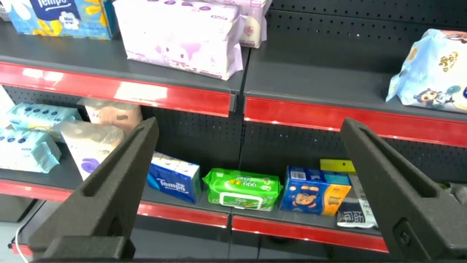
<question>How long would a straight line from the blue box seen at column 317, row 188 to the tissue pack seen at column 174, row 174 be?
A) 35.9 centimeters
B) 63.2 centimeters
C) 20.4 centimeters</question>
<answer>A</answer>
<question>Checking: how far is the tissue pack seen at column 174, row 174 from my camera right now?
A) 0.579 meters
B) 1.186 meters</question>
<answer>A</answer>
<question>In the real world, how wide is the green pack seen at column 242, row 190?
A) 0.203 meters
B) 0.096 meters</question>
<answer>B</answer>
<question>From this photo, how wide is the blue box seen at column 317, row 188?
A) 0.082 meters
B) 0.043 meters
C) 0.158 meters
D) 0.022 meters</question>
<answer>C</answer>
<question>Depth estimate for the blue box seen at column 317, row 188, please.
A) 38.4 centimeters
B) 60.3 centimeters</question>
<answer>B</answer>
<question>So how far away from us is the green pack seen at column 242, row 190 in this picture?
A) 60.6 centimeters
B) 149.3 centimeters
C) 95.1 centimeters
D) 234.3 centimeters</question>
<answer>A</answer>
